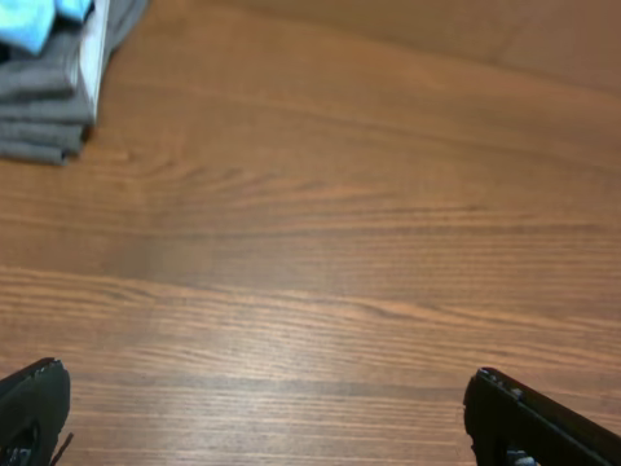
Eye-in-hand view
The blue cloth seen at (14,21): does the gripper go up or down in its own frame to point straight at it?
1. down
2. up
2.
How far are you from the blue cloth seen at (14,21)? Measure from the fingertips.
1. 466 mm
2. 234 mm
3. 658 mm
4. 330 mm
4.
